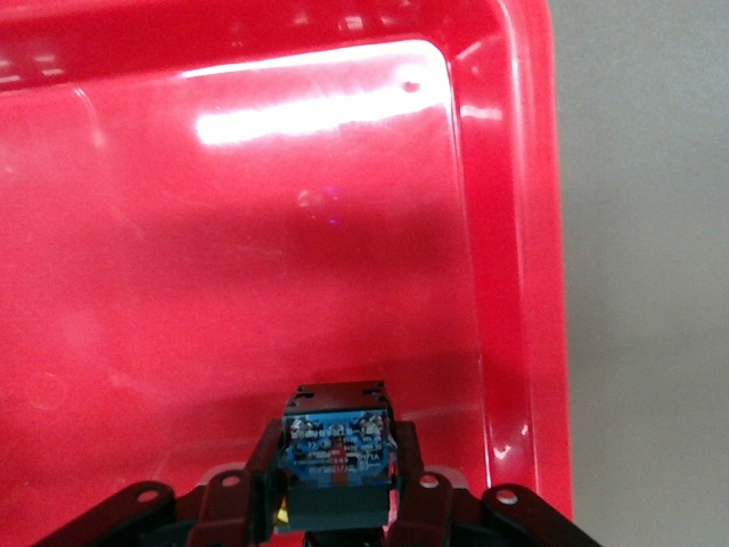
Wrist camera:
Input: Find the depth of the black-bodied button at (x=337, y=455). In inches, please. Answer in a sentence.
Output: Measured from the camera, the black-bodied button at (x=337, y=455) is 5.2 in away.
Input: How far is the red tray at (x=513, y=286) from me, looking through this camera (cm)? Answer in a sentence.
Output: The red tray at (x=513, y=286) sits 15.2 cm from the camera.
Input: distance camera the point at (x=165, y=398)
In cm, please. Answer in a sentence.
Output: From where the picture was taken, the point at (x=165, y=398) is about 17.4 cm away.
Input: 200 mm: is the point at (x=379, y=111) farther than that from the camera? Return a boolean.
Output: False
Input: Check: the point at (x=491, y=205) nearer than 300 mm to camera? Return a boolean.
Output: True
